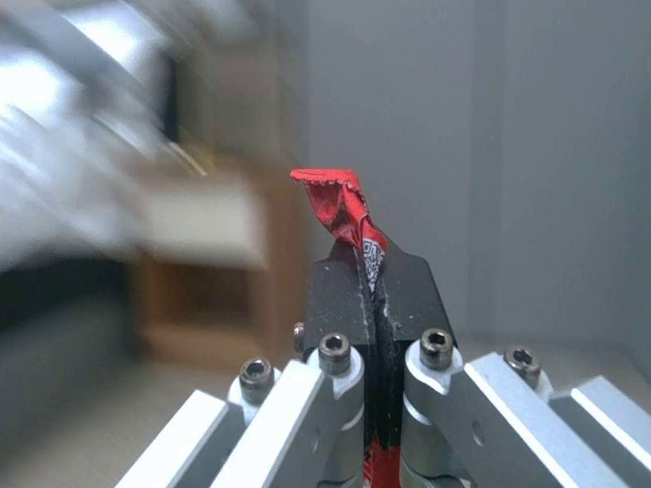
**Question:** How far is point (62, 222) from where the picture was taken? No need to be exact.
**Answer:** About 75 cm

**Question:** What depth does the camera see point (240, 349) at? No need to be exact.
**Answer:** About 100 cm

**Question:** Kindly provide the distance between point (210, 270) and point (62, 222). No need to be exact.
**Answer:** About 43 cm

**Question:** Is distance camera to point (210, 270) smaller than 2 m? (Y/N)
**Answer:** Y

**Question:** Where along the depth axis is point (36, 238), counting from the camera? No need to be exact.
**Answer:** About 69 cm

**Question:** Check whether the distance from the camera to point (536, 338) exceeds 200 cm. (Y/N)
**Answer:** N

